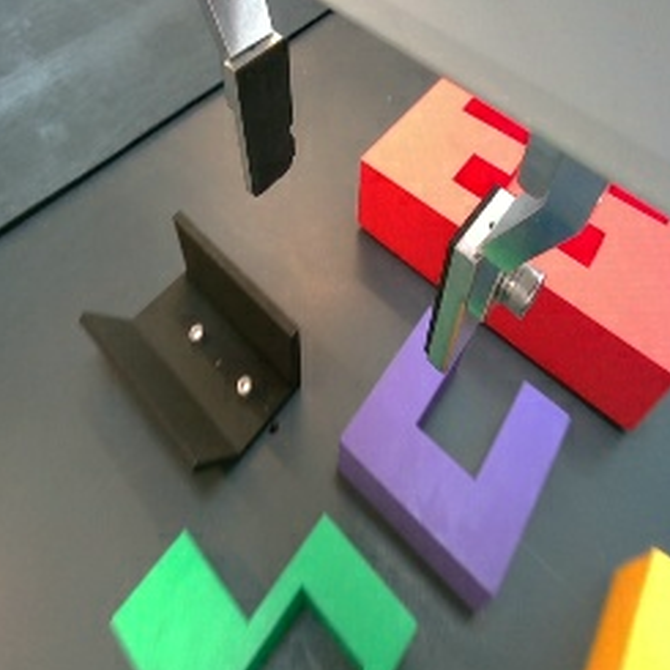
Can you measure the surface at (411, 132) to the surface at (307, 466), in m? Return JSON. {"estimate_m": 0.214}
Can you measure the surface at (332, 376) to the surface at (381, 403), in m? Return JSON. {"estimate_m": 0.053}
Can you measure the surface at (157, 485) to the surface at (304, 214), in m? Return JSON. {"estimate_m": 0.206}
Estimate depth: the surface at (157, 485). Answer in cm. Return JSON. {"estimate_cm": 26.1}
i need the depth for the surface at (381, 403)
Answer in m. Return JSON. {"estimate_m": 0.258}
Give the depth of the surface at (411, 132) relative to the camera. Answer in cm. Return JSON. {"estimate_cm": 34.4}
